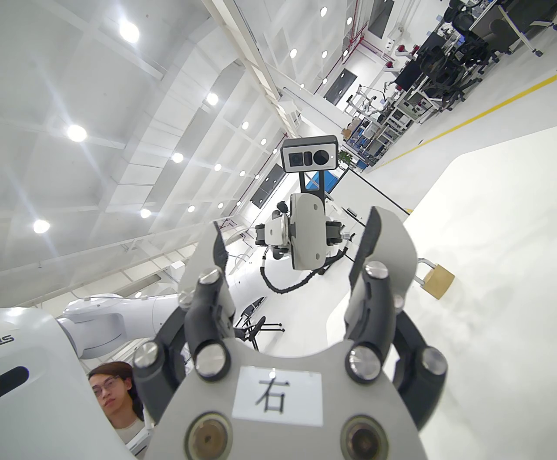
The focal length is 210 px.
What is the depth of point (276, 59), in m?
4.11
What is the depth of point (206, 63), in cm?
281.6
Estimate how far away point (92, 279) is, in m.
3.78
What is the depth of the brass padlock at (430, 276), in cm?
31.1
